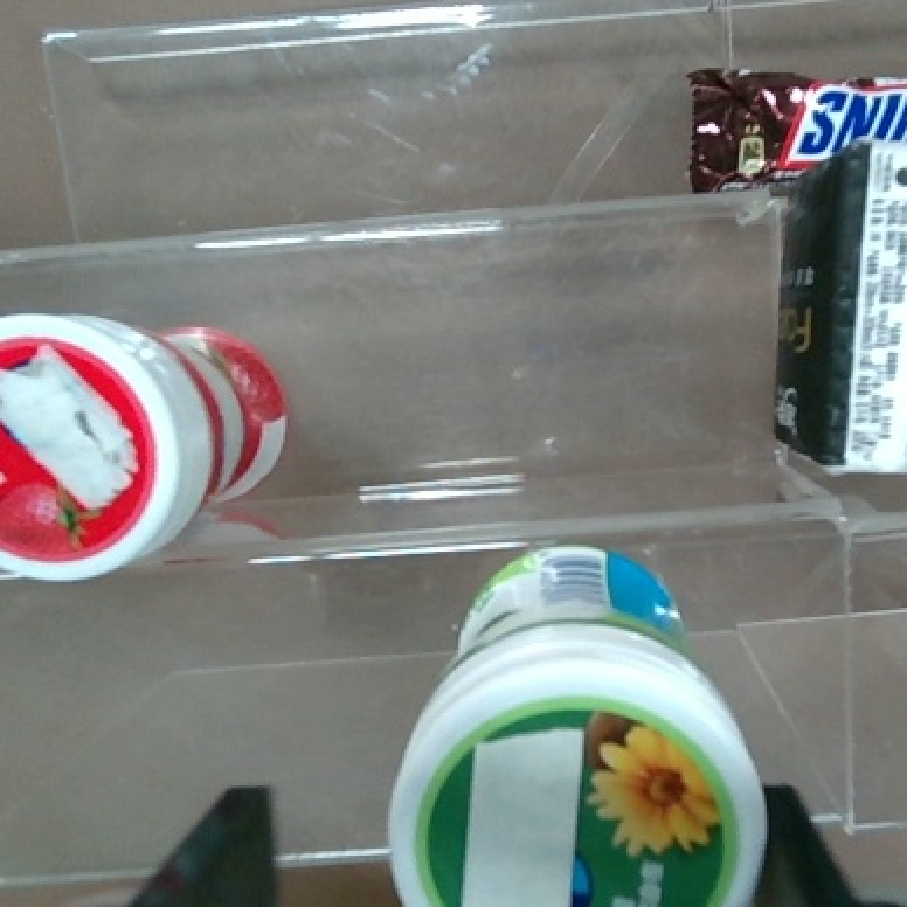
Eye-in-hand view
Were the dark small box at <866, 305> exchanged with an item placed at the very middle of the picture, in which direction, right or left, would the dark small box at <866, 305> be carried? left
With x increasing rightward, is the step dx from the red-lidded bottle at <85, 438> to the image centre positive? yes
